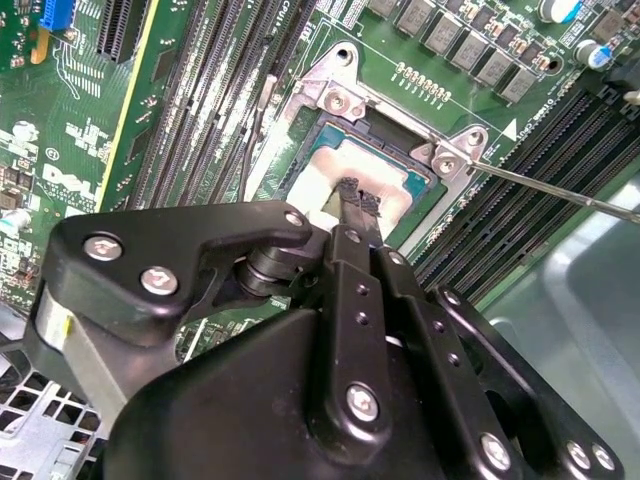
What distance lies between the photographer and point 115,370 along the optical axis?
0.206 feet

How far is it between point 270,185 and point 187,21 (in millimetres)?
62

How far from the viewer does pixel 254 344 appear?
0.235 ft

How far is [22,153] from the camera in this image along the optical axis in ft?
0.514

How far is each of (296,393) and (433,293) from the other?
2.60 inches

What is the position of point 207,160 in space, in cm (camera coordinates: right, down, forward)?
(-4.2, -3.0, 15.2)

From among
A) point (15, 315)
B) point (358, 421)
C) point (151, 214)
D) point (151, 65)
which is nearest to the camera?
point (358, 421)

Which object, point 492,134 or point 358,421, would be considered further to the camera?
point 492,134

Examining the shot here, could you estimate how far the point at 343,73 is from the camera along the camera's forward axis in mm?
133

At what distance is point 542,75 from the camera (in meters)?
0.132

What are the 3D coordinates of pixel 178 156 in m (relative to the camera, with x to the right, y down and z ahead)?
(-0.053, -0.031, 0.151)

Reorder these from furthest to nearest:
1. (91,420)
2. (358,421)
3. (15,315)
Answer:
(91,420)
(15,315)
(358,421)

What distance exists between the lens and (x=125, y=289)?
65 millimetres

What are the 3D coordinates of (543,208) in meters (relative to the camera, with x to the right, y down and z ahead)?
(0.090, -0.012, 0.158)

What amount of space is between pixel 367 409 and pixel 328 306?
0.027 m

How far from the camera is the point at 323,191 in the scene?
0.498 feet

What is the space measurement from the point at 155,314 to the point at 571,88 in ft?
0.481

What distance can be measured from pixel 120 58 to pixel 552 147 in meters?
0.153

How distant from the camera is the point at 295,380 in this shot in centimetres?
6.9

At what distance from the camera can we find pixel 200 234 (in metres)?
0.087

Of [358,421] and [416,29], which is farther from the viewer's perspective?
[416,29]

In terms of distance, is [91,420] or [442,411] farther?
[91,420]

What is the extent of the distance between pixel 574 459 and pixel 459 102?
0.359 ft
